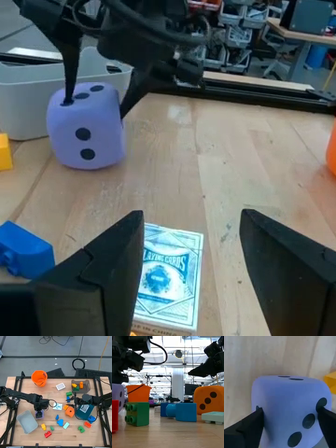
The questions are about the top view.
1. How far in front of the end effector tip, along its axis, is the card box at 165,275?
0.097 m
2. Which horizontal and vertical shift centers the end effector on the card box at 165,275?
0.008 m to the left and 0.105 m down
